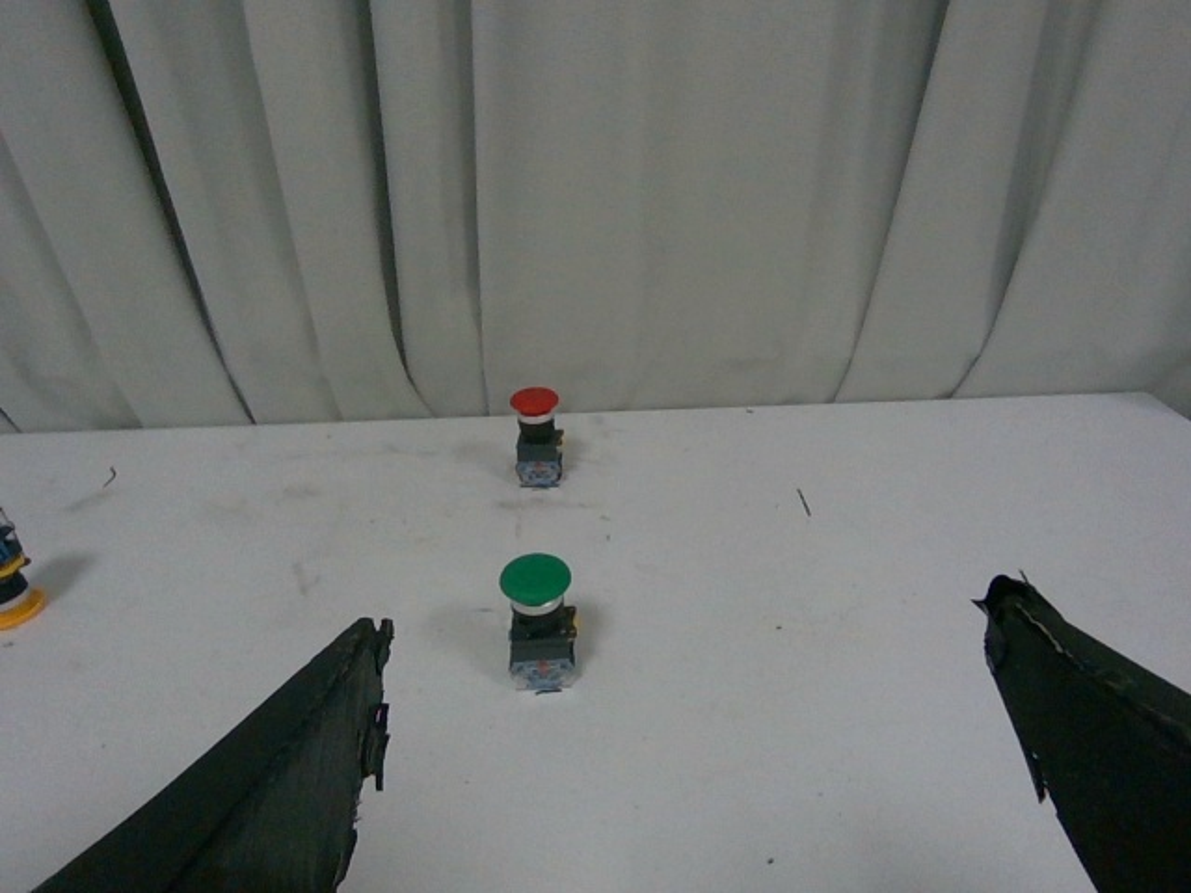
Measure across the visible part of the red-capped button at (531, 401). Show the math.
Actual span ≈ 3.7 cm
Opposite edges: (510, 401), (557, 401)
Apparent span = 557 - 510 = 47 px
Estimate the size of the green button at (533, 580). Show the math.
Actual span ≈ 3.3 cm
Opposite edges: (514, 600), (556, 558)
Apparent span = √((556 - 514)² + (600 - 558)²) = 59 px
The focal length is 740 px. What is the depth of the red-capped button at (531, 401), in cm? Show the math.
Depth = focal length × actual span / apparent span = 740 × 3.7 / 47 = 58.3 cm
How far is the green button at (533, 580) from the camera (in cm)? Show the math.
Depth = focal length × actual span / apparent span = 740 × 3.3 / 59 = 41.4 cm
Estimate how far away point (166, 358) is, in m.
0.664
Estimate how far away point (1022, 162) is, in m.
0.584
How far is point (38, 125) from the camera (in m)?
0.540
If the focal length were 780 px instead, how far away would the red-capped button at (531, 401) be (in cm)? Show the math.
Depth = focal length × actual span / apparent span = 780 × 3.7 / 47 = 61.4 cm
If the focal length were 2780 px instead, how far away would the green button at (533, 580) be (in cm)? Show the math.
Depth = focal length × actual span / apparent span = 2780 × 3.3 / 59 = 155.5 cm
